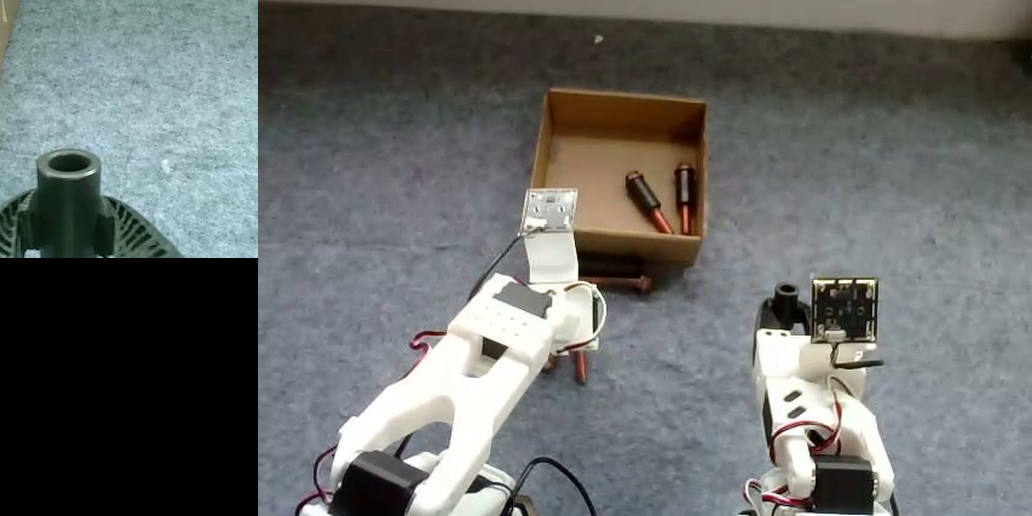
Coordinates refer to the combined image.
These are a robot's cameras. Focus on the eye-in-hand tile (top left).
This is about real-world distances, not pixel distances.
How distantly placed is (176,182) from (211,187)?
0.77 inches

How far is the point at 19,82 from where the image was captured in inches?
9.70

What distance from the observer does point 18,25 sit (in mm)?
275

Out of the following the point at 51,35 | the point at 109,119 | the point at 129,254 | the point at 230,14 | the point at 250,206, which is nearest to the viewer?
the point at 129,254

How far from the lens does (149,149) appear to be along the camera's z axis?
0.753 ft

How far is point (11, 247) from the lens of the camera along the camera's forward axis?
0.299 feet

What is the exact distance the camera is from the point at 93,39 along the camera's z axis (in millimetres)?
274

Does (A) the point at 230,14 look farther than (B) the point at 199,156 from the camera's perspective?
Yes

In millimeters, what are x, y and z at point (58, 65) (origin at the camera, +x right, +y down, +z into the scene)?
(-48, -43, 257)

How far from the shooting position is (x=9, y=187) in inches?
8.10

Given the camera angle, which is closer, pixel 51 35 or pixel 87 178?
pixel 87 178

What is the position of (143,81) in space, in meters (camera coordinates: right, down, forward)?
(0.010, -0.032, 0.258)

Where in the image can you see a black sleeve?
(67, 222)

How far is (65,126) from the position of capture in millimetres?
232

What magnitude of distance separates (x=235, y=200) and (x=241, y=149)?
0.112ft

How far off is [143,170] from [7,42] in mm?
129

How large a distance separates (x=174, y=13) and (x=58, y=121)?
132 mm

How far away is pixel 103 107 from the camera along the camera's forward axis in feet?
0.80
